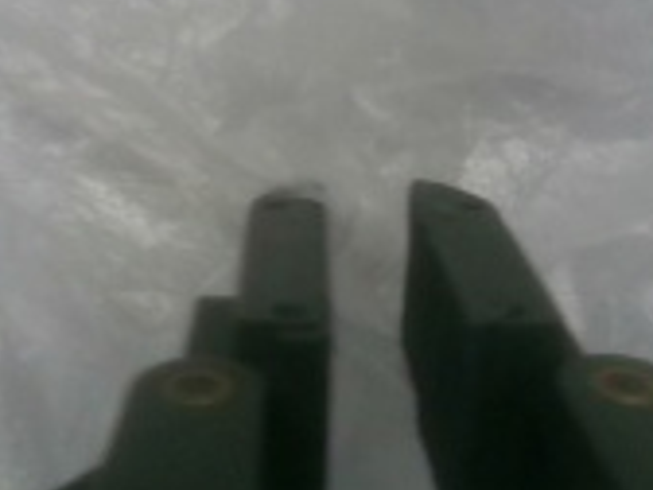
Question: How far apart are point (530, 204) and point (394, 157) in real space, point to point?
Answer: Somewhere around 0.7 inches.

Question: If I'm looking through this camera, how far away is point (289, 161)?
Answer: Point (289, 161) sits about 4.2 inches away.

Question: Find the depth of point (359, 301).
Answer: Approximately 4.0 inches.

